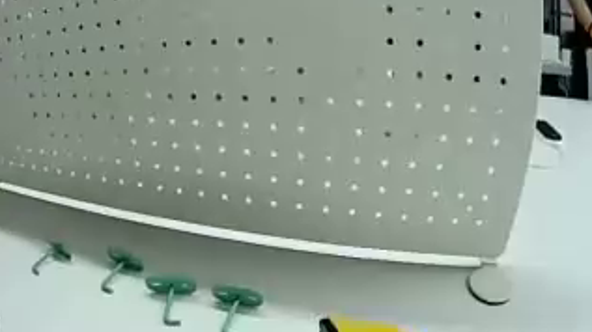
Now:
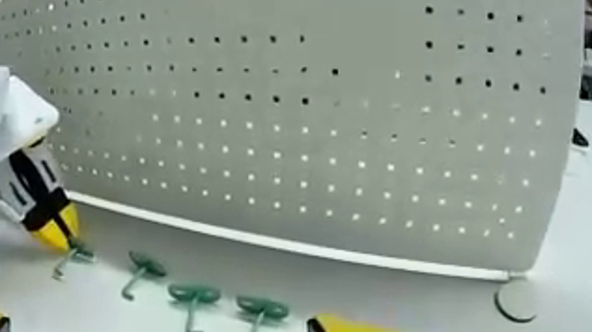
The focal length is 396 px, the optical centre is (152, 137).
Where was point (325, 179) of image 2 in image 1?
[294, 174]
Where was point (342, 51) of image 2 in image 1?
[310, 52]
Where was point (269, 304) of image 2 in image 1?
[244, 293]
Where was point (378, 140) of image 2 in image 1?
[344, 135]
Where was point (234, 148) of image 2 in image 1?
[206, 146]
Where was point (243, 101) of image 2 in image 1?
[214, 102]
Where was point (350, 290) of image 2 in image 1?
[322, 279]
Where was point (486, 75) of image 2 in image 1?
[446, 69]
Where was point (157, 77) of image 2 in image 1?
[132, 81]
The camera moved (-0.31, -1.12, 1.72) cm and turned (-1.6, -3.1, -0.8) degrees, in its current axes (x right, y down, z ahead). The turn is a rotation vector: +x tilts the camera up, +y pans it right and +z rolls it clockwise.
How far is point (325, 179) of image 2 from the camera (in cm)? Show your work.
In image 1: (294, 174)
Lens distortion: too large to triangulate
Depth by eye ≈ 32.3 cm
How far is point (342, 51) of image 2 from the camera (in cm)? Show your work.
In image 1: (310, 52)
Lens distortion: too large to triangulate
Depth by eye ≈ 27.9 cm
